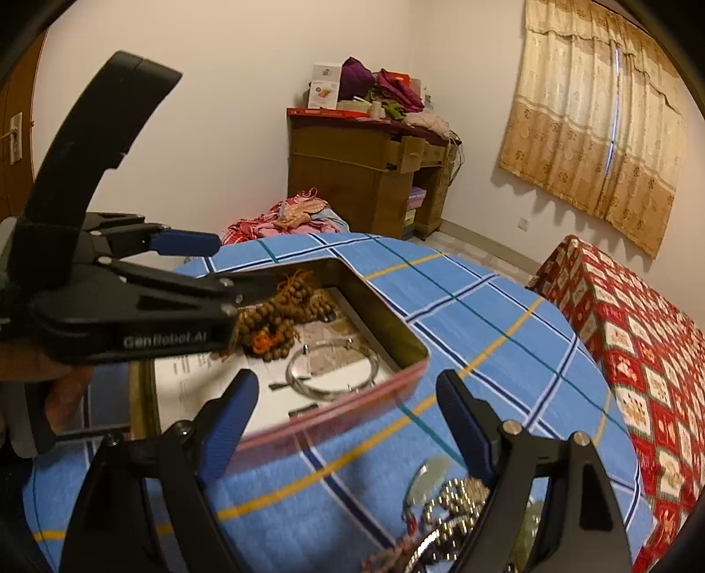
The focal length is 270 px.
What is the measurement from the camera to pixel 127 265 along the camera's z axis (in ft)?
0.284

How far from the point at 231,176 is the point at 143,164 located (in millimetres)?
439

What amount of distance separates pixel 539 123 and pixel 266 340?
2132 mm

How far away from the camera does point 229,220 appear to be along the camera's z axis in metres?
1.188

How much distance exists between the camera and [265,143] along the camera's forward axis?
1116mm

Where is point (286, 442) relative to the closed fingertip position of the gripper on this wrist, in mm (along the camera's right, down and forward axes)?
(-34, 44, 8)

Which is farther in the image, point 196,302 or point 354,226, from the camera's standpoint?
point 354,226

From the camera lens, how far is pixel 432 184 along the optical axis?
1.655 metres

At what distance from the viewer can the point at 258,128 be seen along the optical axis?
103.9cm

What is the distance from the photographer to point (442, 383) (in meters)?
0.104

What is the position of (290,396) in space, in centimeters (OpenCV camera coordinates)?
(-4.0, 7.1, 18.8)

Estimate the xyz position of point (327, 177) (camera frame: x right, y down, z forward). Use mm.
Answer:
(-83, -598, 1214)

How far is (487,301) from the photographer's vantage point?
306 mm

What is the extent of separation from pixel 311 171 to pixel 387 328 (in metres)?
1.248

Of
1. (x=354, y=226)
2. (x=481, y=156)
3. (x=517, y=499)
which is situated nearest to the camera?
(x=517, y=499)

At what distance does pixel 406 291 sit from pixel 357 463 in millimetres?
203

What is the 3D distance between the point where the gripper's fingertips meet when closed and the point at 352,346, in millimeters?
106

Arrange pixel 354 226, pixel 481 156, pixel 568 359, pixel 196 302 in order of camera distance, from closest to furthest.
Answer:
pixel 196 302
pixel 568 359
pixel 354 226
pixel 481 156

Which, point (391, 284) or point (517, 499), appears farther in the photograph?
point (391, 284)

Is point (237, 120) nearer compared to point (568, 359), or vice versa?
point (568, 359)

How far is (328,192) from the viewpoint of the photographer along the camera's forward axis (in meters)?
1.252

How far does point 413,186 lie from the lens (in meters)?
1.556

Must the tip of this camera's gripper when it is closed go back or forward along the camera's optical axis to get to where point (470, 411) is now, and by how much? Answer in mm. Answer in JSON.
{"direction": "back", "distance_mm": 50}

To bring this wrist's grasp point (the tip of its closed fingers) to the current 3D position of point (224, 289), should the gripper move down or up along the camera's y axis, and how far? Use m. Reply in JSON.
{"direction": "up", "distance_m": 0.042}

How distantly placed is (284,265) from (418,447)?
0.625 feet

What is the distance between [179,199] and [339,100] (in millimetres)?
906

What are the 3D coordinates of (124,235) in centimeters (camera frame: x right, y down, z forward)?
(-12.6, -3.7, 11.3)
